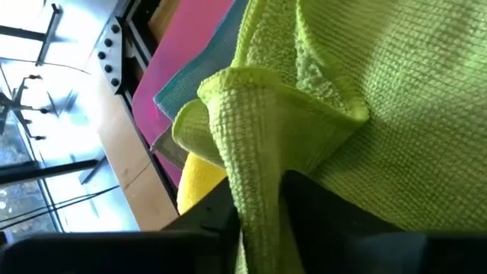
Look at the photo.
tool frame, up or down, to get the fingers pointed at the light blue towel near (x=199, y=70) up
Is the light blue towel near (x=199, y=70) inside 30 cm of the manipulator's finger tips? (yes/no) yes
